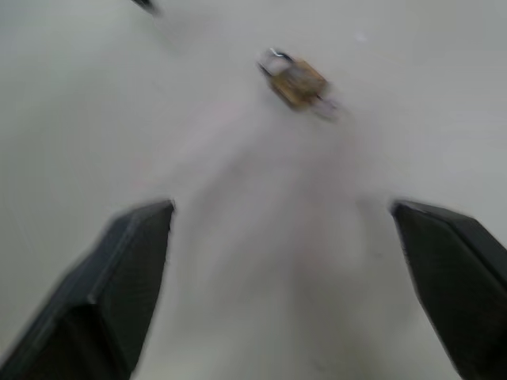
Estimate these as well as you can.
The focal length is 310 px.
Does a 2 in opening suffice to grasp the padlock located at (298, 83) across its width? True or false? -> True
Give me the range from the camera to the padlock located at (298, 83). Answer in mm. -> Approximately 159 mm
